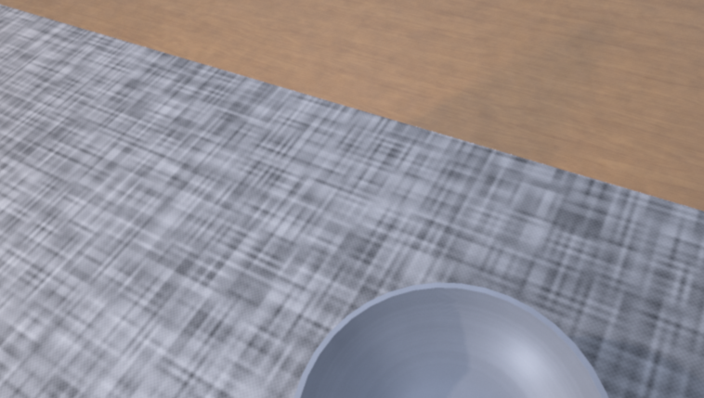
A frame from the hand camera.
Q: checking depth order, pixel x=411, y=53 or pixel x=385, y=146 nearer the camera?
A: Pixel x=385, y=146
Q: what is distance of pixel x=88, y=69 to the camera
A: ~1.7ft
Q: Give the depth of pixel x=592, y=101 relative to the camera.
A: ~4.6ft
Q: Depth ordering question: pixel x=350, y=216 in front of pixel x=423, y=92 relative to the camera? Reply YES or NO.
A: YES
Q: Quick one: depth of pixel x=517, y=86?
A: ~4.8ft
